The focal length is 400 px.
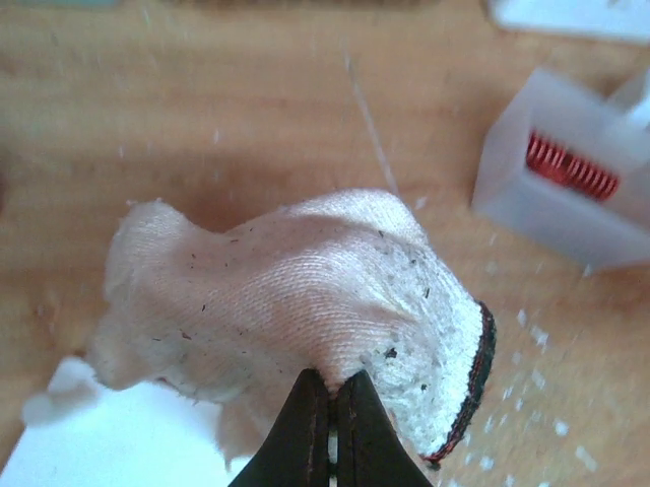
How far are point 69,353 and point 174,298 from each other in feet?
0.480

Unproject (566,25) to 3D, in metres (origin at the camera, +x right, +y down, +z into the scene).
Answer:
(0.264, -0.251, 0.441)

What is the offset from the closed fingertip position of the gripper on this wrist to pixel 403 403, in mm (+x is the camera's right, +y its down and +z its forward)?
(19, 9, 13)

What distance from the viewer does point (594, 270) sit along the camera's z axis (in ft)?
1.132

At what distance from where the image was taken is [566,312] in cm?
32.1

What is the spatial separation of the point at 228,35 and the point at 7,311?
25.4 centimetres

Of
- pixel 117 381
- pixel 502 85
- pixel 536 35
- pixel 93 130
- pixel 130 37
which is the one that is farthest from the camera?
pixel 536 35

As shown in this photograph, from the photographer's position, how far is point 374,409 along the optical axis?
0.228 ft

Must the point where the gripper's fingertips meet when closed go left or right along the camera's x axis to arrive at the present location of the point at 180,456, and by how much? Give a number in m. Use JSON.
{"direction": "left", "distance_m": 0.081}

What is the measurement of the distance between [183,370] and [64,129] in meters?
0.217

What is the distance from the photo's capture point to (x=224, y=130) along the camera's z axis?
0.959ft

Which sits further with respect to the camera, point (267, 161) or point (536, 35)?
point (536, 35)

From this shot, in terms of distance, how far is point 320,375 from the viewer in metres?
0.088

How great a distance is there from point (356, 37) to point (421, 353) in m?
0.336

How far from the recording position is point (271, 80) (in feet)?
1.047

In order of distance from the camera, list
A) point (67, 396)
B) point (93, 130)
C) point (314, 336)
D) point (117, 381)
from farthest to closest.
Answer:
point (93, 130) > point (67, 396) > point (117, 381) > point (314, 336)

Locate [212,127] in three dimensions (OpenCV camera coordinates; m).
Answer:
(-0.088, -0.089, 0.291)

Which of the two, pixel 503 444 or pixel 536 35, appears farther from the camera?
pixel 536 35

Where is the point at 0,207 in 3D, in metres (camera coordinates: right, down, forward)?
(-0.198, -0.024, 0.234)

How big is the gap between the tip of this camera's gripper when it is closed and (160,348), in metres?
0.066

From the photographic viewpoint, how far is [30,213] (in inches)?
9.35

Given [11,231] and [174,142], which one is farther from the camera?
[174,142]

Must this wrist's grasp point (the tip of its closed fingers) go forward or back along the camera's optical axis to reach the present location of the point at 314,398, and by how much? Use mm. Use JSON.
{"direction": "back", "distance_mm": 19}

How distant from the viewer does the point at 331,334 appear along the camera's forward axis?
0.094 metres

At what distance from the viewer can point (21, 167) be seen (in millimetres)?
245

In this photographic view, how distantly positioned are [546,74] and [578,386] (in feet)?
0.795

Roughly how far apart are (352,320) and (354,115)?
26.6 cm
